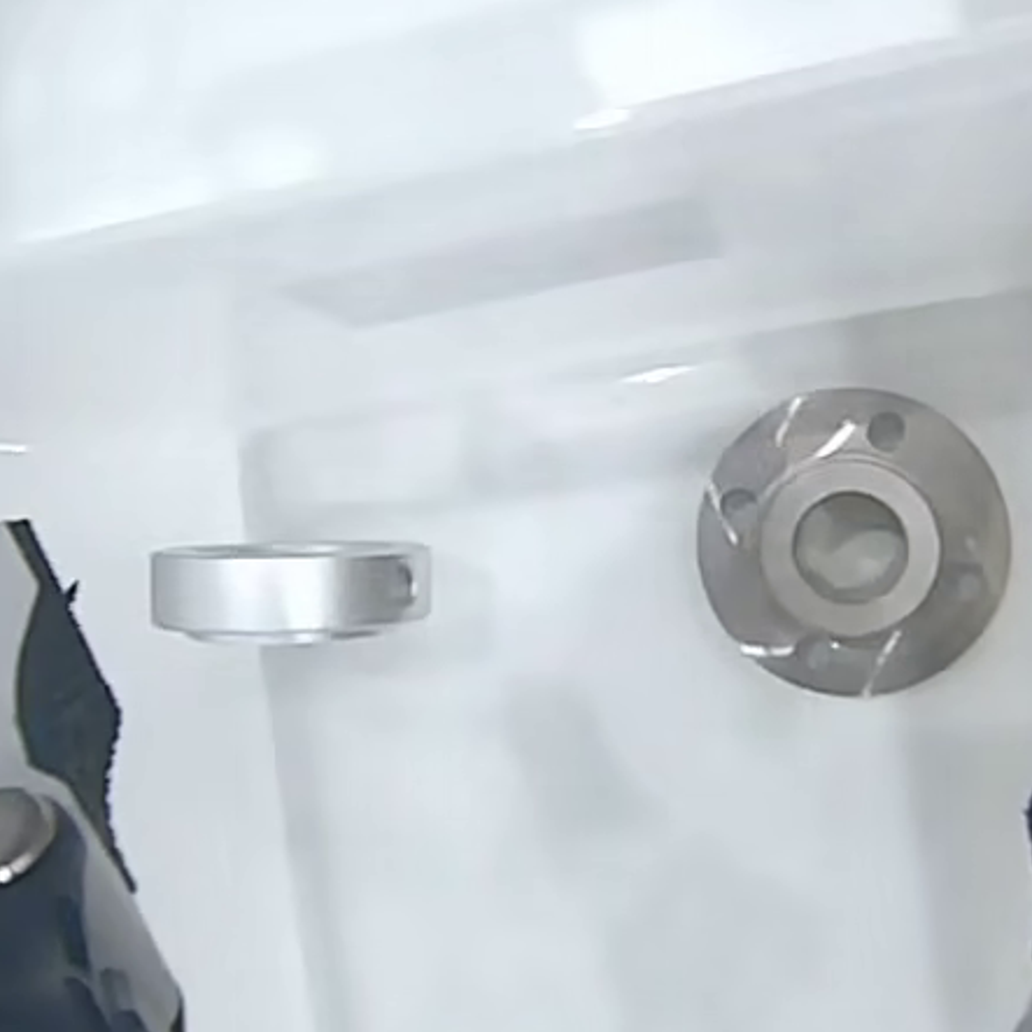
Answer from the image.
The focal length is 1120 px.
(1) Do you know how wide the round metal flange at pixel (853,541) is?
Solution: About 57 mm across.
